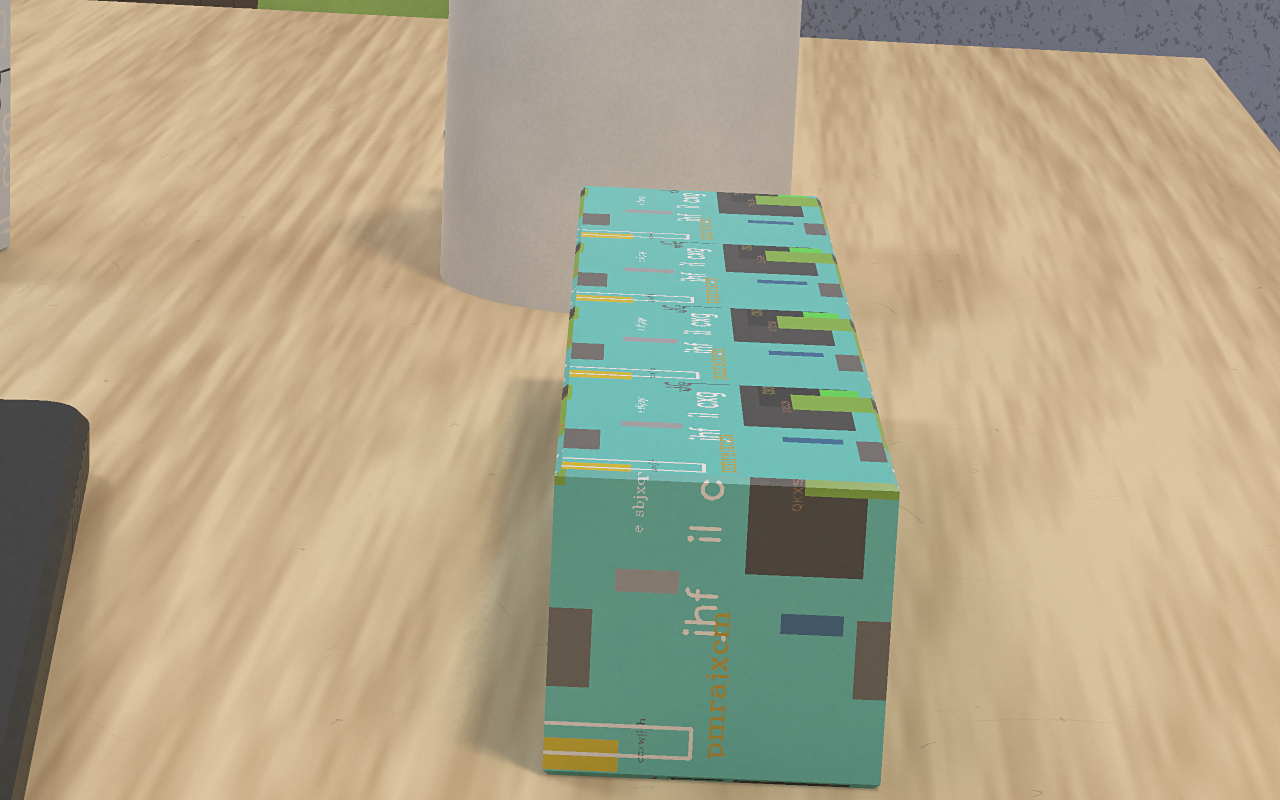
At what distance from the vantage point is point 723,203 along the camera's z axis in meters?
0.63

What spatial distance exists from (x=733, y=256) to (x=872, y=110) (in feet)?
1.43

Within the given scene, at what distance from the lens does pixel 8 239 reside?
2.501 ft

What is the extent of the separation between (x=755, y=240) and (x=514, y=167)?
137 millimetres

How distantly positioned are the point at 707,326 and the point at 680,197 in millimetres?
107

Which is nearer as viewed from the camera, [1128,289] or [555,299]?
[555,299]

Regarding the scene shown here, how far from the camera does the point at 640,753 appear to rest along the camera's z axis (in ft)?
1.49

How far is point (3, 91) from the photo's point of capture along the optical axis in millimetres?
752

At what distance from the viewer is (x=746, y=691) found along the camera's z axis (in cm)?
45.1

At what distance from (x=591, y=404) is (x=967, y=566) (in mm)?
102

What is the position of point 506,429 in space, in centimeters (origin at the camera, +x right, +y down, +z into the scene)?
(-2.4, 0.5, 62.9)

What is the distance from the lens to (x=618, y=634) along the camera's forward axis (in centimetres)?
44.9

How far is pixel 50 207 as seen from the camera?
0.81 m

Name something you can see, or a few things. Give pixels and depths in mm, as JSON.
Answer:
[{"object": "box", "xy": [717, 502], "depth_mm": 445}]

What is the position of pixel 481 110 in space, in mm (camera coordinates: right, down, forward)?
(-33, -60, 729)

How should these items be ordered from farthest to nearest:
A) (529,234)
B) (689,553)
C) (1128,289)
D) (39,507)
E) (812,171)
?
(812,171) > (1128,289) > (529,234) > (39,507) > (689,553)

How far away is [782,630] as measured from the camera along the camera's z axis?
0.45 metres

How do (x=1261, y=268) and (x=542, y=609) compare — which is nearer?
(x=542, y=609)
